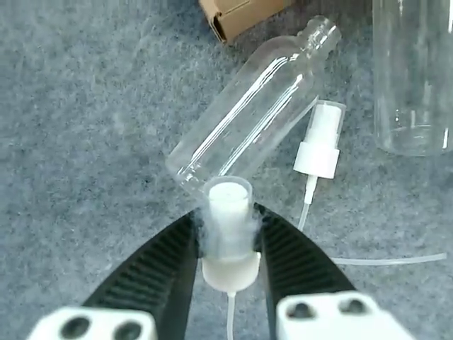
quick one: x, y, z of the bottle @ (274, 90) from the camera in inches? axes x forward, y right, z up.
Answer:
7.4, 1.1, 1.8
